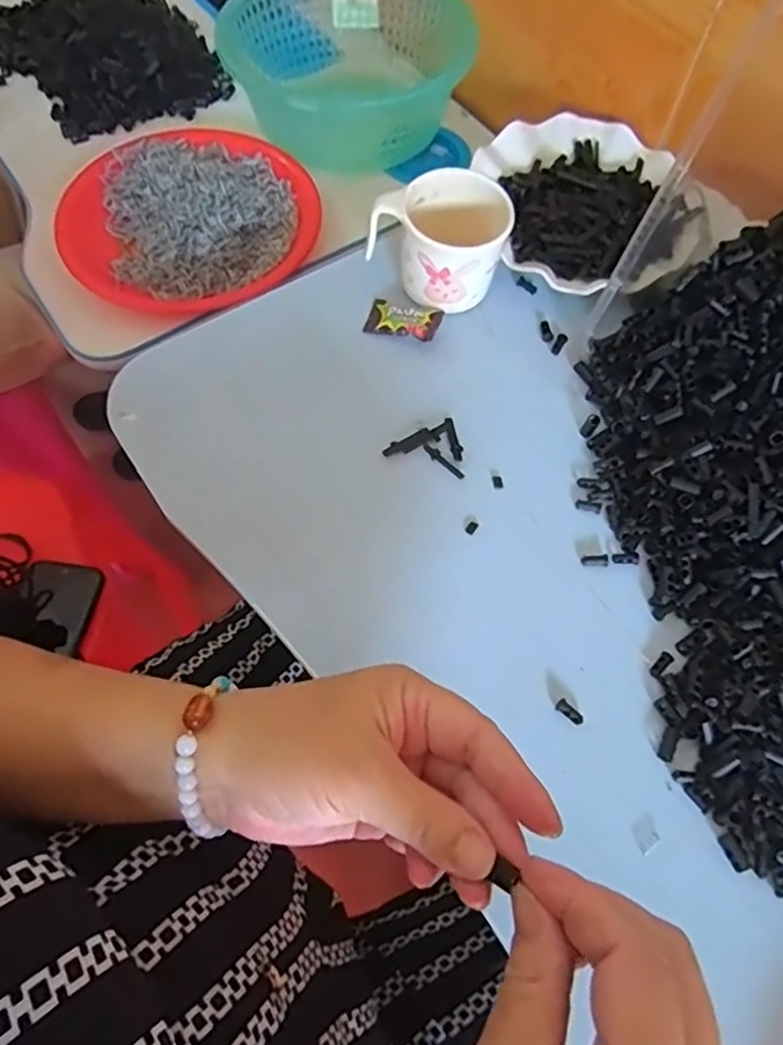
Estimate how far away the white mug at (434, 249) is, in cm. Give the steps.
Edge pixels: (369, 227), (513, 227)
True span ≈ 10.3 cm
Span in pixels = 513 − 369 = 144 px
Focal length ≈ 660 px
Depth = focal length × true span / span in pixels = 660 × 10.3 / 144 = 47.2 cm
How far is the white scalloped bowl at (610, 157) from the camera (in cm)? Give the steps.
Edge pixels: (473, 157), (704, 254)
True span ≈ 20.1 cm
Span in pixels = √((704 − 473)² + (254 − 157)²) = 251 px
Depth = focal length × true span / span in pixels = 660 × 20.1 / 251 = 52.9 cm
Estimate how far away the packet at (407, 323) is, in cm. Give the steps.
Edge pixels: (368, 315), (437, 330)
True span ≈ 5.1 cm
Span in pixels = √((437 − 368)² + (330 − 315)²) = 71 px
Depth = focal length × true span / span in pixels = 660 × 5.1 / 71 = 47.4 cm
